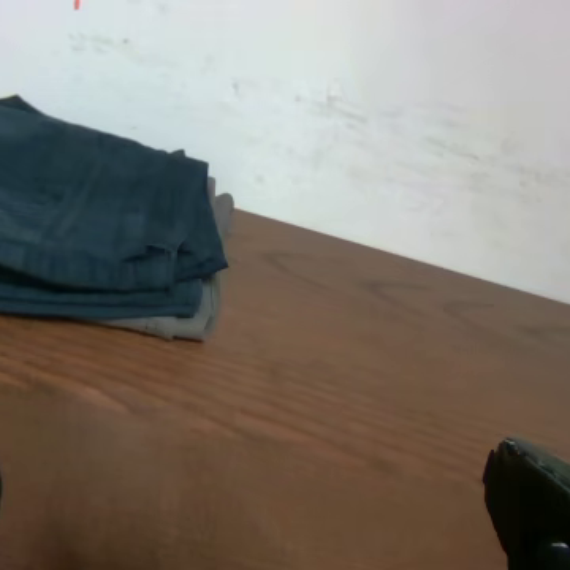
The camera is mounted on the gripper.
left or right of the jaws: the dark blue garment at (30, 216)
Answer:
left
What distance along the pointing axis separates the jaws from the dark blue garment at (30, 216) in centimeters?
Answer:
roughly 29.6 centimeters
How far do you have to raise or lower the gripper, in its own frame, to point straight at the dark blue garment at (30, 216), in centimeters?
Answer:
down: 4.9 centimeters
